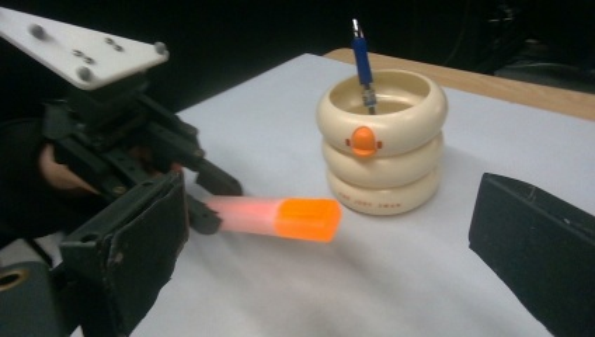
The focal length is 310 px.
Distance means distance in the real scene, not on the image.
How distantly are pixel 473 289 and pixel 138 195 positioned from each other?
220mm

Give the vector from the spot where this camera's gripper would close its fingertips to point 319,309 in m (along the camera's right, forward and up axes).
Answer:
(0.007, 0.104, -0.094)

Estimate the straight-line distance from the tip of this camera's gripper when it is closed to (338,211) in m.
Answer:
0.075

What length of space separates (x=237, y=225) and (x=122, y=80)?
0.387 feet

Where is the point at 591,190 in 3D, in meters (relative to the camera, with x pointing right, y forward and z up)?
(0.241, 0.249, -0.018)

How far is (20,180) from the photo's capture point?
244 millimetres

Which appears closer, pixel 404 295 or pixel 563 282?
pixel 563 282

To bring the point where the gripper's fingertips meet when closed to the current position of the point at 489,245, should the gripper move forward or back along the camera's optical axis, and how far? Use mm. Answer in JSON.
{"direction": "back", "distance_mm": 30}

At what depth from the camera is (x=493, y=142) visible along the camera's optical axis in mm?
317

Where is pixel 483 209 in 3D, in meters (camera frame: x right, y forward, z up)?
(0.052, 0.084, -0.012)

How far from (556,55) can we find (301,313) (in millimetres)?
2055

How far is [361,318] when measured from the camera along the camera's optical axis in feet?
0.676

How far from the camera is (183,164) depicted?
24.2 centimetres

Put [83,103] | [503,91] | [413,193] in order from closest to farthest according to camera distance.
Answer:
1. [83,103]
2. [413,193]
3. [503,91]

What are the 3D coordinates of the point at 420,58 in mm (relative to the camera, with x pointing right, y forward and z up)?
(603, 1486, 537)

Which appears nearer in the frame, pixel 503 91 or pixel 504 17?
pixel 503 91

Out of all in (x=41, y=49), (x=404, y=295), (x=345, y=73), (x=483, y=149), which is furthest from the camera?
(x=345, y=73)

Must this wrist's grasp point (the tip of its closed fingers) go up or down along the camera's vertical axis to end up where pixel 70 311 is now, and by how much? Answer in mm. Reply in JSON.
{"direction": "down", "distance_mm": 21}

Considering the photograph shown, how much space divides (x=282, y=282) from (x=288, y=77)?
408 millimetres

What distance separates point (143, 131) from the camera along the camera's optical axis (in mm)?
232

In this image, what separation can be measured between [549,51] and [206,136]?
1991 millimetres

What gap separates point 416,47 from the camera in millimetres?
1466

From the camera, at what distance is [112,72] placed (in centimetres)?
17.1

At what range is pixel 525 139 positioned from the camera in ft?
1.016

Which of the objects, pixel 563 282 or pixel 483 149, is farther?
pixel 483 149

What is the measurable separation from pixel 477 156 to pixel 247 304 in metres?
0.257

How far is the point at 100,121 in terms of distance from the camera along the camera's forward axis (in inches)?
8.02
